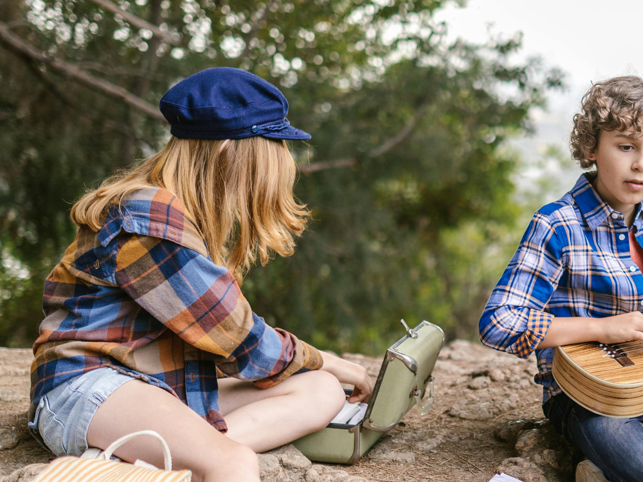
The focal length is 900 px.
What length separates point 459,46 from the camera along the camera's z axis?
752 cm

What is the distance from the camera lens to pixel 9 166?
6742 millimetres

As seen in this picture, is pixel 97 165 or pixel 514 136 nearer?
pixel 97 165

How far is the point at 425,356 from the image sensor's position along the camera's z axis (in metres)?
2.87

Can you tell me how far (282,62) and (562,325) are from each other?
4881mm

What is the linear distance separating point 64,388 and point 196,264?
0.48 metres

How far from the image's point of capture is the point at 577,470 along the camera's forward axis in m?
2.62

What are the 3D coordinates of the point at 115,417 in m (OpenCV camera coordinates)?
(-0.51, 0.45, 2.35)

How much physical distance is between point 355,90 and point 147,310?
206 inches

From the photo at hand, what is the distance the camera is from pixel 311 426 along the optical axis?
9.13 feet

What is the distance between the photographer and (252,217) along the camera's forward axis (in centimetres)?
257

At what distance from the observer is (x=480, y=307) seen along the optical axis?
11.0m

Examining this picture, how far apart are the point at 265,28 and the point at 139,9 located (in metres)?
0.91

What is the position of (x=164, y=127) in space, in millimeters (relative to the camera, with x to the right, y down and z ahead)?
(-1087, -792, 6736)

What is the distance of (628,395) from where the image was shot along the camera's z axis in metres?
2.35

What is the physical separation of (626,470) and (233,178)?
136 cm

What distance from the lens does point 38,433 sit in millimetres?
2745

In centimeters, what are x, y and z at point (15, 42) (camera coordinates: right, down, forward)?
(-156, -102, 509)

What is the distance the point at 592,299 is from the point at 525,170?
356 inches

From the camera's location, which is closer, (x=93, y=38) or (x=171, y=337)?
(x=171, y=337)

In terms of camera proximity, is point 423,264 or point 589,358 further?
point 423,264

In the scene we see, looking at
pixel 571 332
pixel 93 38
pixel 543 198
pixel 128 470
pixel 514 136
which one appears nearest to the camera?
pixel 128 470

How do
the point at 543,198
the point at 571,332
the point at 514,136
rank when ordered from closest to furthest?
1. the point at 571,332
2. the point at 514,136
3. the point at 543,198
